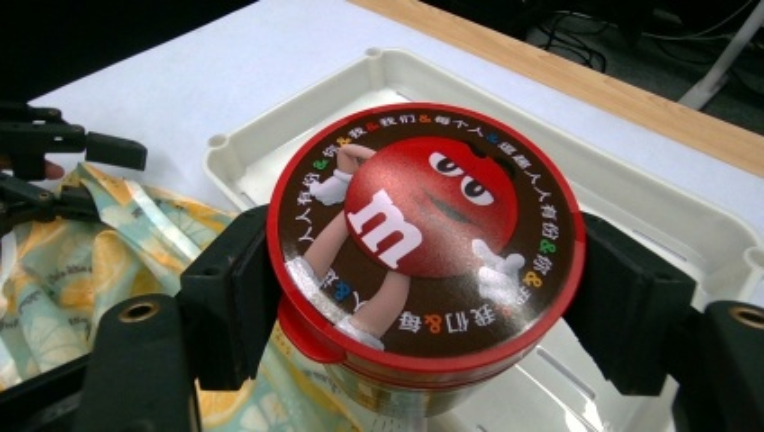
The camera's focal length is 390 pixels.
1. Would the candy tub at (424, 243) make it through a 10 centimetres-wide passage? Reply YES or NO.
YES.
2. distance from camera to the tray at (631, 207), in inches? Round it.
Around 11 inches.
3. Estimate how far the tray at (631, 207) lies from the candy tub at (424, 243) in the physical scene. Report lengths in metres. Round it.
Around 0.25 metres.
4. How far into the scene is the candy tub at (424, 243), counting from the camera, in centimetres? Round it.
Around 8 centimetres.
